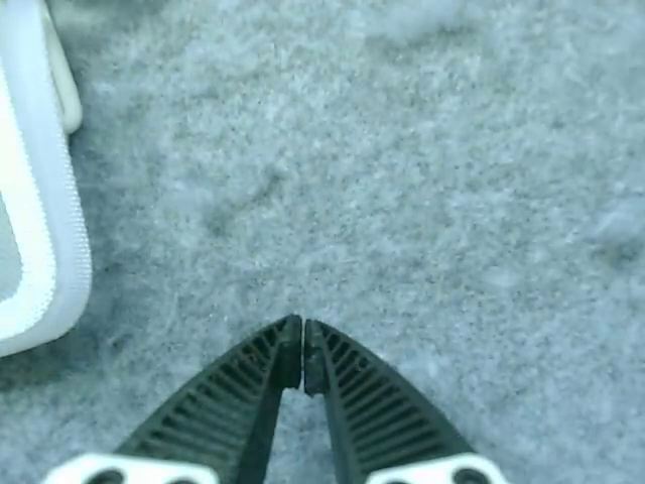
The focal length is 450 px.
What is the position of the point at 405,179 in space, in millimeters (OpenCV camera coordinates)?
(22, -19, 140)

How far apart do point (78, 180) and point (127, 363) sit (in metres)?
0.06

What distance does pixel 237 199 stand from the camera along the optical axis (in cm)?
14.6

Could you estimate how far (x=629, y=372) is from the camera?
4.89 inches

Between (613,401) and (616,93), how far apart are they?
0.293ft

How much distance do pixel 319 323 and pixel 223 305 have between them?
0.03 m

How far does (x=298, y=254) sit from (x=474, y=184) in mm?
57

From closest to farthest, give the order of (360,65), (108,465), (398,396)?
(108,465), (398,396), (360,65)

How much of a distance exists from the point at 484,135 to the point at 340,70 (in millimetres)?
51

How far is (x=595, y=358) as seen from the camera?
0.413ft

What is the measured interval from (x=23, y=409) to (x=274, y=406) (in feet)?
0.31

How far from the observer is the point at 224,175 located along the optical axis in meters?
0.15

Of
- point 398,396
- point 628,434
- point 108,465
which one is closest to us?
point 108,465

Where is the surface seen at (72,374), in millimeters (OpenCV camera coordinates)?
(-83, 42, 144)

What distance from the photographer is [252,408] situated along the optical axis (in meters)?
0.09

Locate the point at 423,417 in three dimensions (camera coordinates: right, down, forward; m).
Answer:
(0.017, 0.034, 0.089)

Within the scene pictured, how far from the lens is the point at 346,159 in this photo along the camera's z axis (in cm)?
14.3

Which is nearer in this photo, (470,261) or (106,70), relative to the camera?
(470,261)

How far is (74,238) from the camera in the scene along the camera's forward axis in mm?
115

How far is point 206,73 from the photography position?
15.4cm

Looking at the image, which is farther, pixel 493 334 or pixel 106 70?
pixel 106 70

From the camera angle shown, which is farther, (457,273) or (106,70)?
(106,70)

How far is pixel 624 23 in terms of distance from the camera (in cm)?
13.9
